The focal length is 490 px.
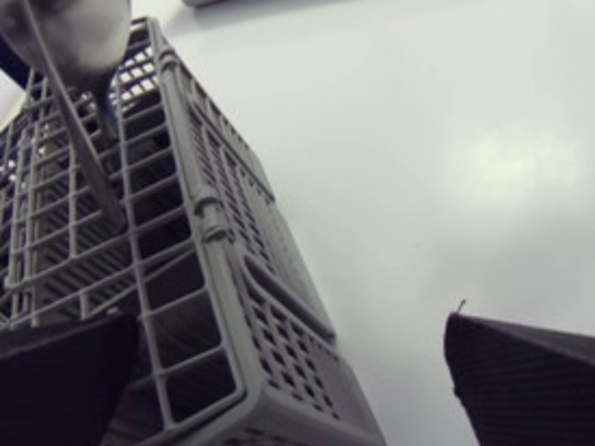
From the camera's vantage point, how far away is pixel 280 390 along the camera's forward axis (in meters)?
0.114

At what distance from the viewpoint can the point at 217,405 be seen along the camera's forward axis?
0.098 meters

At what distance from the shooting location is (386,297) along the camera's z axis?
23.0 cm

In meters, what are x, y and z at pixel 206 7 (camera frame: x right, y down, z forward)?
(-0.099, -0.235, 0.493)

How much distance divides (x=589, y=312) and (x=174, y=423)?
0.173 meters

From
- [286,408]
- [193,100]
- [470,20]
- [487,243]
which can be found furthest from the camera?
[470,20]

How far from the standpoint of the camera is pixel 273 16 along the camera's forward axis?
0.416m

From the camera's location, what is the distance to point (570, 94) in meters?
0.239

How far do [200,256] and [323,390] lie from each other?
0.206ft

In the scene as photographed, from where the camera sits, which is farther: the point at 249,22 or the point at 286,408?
the point at 249,22

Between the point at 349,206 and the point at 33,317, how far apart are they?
177mm

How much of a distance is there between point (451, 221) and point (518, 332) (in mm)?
165

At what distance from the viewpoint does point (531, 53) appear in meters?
0.267

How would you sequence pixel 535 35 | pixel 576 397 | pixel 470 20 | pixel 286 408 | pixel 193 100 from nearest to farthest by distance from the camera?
pixel 576 397 → pixel 286 408 → pixel 193 100 → pixel 535 35 → pixel 470 20

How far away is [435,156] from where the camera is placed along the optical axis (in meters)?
0.259

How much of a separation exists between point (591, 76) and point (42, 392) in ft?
0.961

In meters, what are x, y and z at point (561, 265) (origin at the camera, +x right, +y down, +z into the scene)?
(0.119, 0.020, 0.198)

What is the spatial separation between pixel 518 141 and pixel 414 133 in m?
0.062

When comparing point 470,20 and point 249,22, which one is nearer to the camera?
point 470,20

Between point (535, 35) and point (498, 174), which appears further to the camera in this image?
point (535, 35)

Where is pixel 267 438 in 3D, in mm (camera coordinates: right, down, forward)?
(-8, 56, 118)

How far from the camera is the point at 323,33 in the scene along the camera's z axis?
1.205 feet

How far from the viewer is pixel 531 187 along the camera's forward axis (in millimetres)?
224
